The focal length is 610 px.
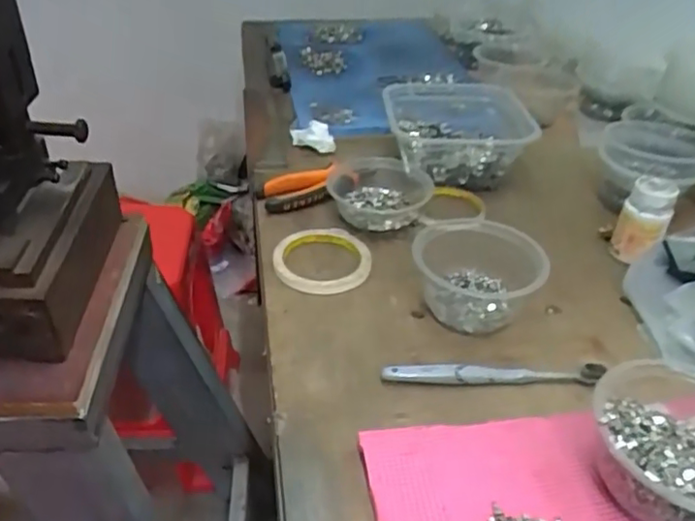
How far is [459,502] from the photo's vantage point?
40.1 centimetres

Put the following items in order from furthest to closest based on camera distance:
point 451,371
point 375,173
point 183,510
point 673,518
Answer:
point 183,510 > point 375,173 > point 451,371 > point 673,518

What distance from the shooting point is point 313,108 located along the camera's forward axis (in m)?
0.868

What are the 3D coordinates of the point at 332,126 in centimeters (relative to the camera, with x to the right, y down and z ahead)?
(-2.0, -18.3, 83.1)

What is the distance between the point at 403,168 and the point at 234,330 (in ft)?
3.280

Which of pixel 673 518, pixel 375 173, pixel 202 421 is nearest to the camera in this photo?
pixel 673 518

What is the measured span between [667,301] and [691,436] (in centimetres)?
19.0

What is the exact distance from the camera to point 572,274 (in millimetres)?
627

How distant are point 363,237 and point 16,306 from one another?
13.19 inches

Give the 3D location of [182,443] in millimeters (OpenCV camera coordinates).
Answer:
(-290, 321, 1062)

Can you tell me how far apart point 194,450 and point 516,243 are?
0.746m

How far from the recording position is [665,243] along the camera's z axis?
62.1cm

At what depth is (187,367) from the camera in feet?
2.833

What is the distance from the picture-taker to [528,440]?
44.6cm

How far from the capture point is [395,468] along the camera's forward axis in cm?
41.5

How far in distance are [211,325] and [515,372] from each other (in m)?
0.874

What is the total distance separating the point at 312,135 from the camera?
775 millimetres

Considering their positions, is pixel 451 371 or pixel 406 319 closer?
pixel 451 371

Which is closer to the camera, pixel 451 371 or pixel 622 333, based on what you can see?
pixel 451 371

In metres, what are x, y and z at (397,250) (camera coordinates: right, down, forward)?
(0.052, -0.011, 0.639)

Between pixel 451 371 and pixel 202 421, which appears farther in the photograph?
pixel 202 421

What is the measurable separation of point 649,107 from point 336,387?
1.829 ft

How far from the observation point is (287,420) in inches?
18.07
